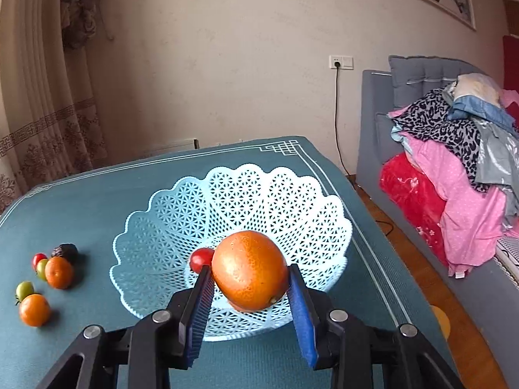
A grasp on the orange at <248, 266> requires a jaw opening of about 0.034 metres.
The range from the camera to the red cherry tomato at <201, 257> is 0.218 metres.
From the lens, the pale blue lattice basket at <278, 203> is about 0.278 metres away.
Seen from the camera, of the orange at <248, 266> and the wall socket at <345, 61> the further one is the wall socket.
